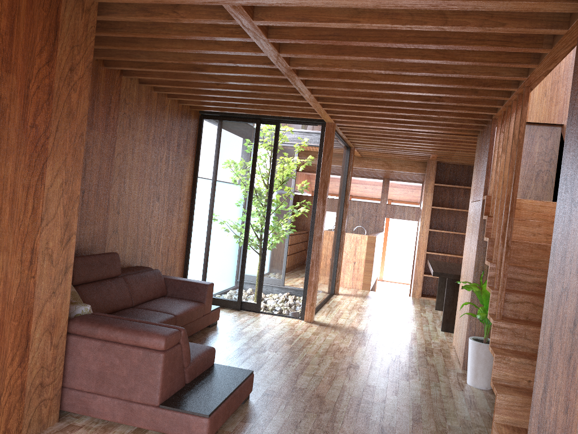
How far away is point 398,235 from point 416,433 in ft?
33.2

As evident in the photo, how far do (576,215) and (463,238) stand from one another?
22.4 ft

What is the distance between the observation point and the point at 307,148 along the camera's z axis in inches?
347

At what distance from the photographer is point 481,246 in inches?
178

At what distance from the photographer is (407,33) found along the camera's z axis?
9.18ft

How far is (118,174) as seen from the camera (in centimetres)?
453

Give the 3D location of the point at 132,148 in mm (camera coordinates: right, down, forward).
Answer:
(-1547, -673, 4711)

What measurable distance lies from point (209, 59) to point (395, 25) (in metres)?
1.60

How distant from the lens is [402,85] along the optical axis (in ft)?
12.8

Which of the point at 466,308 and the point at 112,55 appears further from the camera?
the point at 466,308

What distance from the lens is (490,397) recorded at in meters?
3.92

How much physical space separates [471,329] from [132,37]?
3.68m

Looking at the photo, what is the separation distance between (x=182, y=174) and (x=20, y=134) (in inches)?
138

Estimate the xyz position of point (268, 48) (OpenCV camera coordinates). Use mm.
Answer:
(-178, -1079, 3152)

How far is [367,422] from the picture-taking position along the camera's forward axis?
3.20 metres

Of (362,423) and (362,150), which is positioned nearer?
(362,423)

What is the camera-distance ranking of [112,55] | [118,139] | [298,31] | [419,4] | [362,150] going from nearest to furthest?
[419,4], [298,31], [112,55], [118,139], [362,150]

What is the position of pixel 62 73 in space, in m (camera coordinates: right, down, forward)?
(-1.17, -0.73, 2.49)

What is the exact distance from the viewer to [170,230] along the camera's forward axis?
5657 mm

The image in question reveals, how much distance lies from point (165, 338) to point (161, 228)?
2.90 meters

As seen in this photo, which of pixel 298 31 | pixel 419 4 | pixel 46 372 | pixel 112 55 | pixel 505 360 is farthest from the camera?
pixel 112 55

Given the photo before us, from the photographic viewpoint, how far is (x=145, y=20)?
9.46 ft

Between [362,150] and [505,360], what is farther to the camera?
[362,150]
